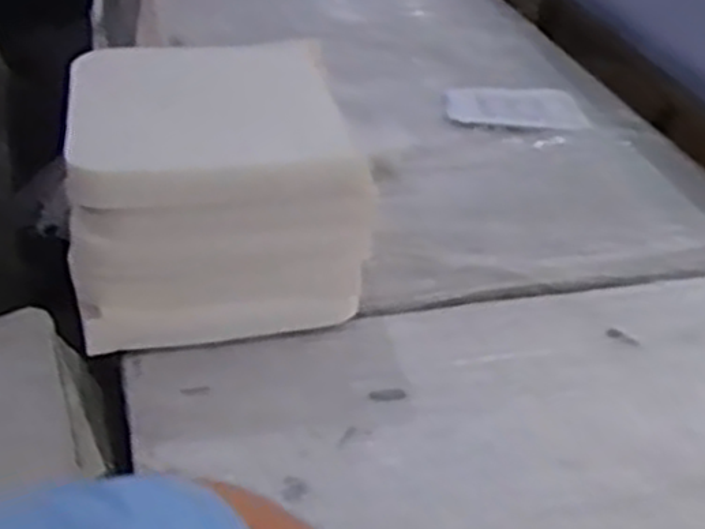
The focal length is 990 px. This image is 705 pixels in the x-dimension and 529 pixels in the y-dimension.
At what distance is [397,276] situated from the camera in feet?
5.362

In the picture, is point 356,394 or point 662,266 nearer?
point 356,394

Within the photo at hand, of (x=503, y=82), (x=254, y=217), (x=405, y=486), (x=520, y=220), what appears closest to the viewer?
(x=405, y=486)

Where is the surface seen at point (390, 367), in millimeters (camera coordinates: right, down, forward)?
(55, 150, 1439)

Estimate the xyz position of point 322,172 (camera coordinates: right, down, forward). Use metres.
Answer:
(-0.042, -0.128, 1.373)

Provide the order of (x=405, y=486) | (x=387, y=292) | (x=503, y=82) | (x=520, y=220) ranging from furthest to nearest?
(x=503, y=82), (x=520, y=220), (x=387, y=292), (x=405, y=486)

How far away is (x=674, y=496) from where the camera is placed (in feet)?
4.104

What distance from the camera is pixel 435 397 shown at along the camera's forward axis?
55.11 inches

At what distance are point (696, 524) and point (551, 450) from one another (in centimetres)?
19.4

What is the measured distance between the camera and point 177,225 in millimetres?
1377

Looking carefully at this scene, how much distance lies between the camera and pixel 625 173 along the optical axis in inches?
79.65

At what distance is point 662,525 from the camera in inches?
47.73

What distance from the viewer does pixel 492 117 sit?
7.253 ft

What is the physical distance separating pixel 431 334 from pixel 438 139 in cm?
68.4

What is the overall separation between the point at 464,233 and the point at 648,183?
17.89 inches

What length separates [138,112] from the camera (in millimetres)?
1718

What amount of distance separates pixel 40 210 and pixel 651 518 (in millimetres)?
1383

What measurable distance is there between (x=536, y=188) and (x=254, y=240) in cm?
76.3

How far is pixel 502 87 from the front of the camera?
2.393 meters

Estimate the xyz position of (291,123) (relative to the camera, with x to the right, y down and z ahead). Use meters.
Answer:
(-0.111, -0.255, 1.785)

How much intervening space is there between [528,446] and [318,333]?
0.358 metres

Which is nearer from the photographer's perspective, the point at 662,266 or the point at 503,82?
the point at 662,266

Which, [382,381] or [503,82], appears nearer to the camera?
[382,381]
